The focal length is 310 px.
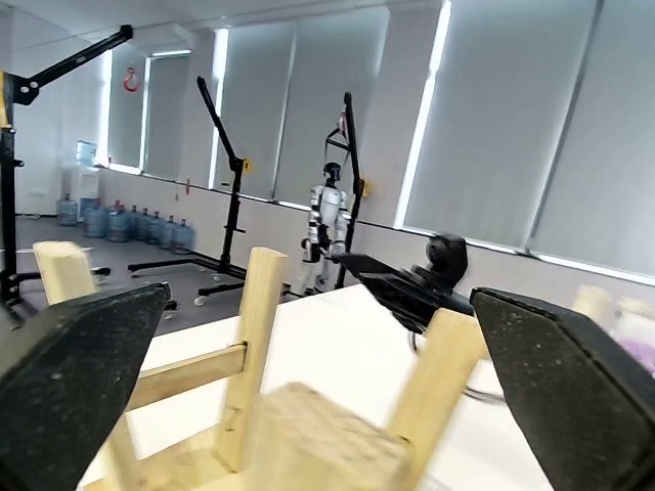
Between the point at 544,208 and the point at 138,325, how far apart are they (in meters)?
2.542

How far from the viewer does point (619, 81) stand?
1.829 metres

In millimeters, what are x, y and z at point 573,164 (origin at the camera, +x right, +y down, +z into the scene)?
(1571, -663, 1988)

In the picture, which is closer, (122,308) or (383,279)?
(122,308)

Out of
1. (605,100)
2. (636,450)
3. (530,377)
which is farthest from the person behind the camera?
(605,100)

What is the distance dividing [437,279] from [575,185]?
7.632 ft

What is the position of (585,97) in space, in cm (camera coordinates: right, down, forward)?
(160.5, -105.9, 192.1)

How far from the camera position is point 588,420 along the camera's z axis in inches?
2.19

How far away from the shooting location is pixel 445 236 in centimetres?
28.4

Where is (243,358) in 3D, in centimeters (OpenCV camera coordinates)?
(-6.8, 7.3, 24.8)

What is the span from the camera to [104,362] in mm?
70

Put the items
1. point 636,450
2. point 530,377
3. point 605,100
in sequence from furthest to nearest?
point 605,100 > point 530,377 > point 636,450

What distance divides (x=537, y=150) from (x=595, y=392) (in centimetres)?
256.4

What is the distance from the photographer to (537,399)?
0.222 feet

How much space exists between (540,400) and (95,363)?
0.314 feet

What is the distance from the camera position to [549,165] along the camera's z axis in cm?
205.8

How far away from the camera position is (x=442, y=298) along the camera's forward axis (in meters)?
0.283

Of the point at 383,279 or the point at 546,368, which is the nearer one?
the point at 546,368

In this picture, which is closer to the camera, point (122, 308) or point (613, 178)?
point (122, 308)

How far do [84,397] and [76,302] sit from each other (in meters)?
0.020

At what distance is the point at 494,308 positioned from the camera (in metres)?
0.085

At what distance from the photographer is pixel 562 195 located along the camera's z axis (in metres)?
2.036
